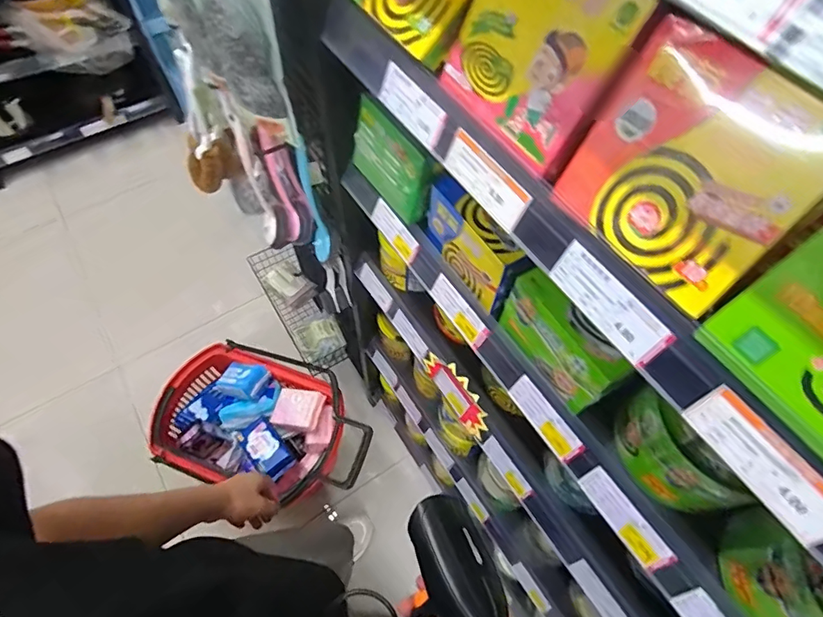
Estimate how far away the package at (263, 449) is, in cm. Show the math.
Edge pixels: (245, 427), (284, 474)
True size ≈ 15.6 cm
Size in the image = √((284 - 245)² + (474 - 427)²) = 61 px
Focal length ≈ 480 px
Distance = focal length · true size / size in the image = 480 · 15.6 / 61 = 122.8 cm
